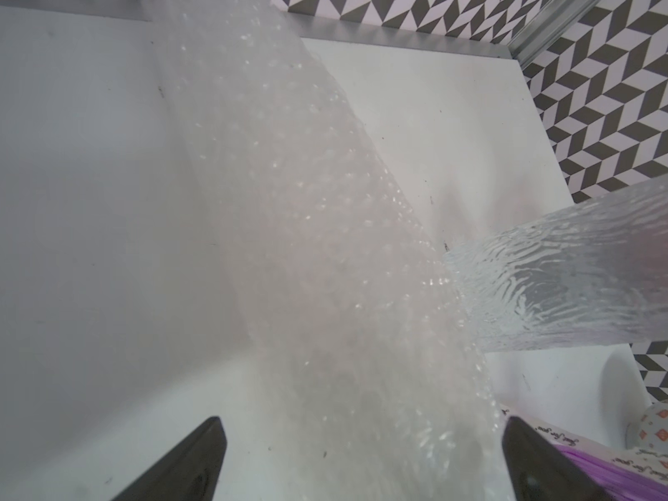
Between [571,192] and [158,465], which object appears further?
[571,192]

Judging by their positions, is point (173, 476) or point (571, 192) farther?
point (571, 192)

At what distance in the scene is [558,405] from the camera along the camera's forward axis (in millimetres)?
266

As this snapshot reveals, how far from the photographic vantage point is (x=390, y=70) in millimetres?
274

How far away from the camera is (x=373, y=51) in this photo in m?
0.271

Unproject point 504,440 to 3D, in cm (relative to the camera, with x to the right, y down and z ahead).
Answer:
(5.3, 5.5, 8.4)

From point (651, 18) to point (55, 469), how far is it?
637 mm

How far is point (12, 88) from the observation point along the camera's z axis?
135 mm

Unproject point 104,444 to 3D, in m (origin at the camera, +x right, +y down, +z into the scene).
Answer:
(-0.093, 0.074, 0.113)

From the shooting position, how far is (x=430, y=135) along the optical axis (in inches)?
10.92

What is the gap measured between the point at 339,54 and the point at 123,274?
23.3 cm

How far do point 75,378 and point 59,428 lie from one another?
1.7cm

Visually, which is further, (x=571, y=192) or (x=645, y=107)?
(x=571, y=192)

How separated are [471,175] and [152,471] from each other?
322 mm

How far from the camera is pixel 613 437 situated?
0.300 meters

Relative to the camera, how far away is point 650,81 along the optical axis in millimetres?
350

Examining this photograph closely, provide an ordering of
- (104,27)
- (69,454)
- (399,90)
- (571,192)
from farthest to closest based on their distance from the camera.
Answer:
(571,192) > (399,90) > (104,27) > (69,454)

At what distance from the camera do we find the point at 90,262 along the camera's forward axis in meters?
0.130

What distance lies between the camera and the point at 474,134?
1.045 ft

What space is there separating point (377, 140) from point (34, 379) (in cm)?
24.3

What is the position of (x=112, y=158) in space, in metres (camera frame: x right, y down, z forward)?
(-0.112, -0.043, 0.145)

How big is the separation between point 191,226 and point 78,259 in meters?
0.048

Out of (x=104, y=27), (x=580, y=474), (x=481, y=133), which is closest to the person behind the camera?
(x=580, y=474)
